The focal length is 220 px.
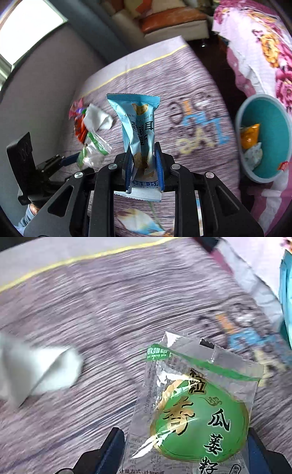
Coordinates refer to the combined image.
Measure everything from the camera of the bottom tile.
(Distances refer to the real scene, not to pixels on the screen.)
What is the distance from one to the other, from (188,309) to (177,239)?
0.177 metres

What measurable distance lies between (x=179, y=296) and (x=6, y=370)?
223 millimetres

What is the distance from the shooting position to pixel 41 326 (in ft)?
0.787

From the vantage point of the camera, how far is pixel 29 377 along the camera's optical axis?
0.196 metres

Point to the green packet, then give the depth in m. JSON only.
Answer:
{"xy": [191, 420], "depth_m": 0.101}

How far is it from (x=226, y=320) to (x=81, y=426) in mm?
214

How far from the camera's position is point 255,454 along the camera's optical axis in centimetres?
8.3

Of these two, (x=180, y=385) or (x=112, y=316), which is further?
(x=112, y=316)

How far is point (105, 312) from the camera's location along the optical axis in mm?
257

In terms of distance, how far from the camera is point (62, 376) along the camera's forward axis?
0.202 meters

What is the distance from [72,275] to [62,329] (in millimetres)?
99

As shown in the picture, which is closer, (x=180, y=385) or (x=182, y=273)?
(x=180, y=385)

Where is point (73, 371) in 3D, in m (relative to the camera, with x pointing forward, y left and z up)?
(0.205, 0.069, -0.014)

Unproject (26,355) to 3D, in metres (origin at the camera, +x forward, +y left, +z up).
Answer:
(0.204, 0.123, 0.003)

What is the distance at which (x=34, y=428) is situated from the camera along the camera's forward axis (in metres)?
0.177

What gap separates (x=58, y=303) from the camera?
0.261 metres

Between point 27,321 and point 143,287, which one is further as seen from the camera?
point 143,287

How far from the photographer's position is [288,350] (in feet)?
0.848
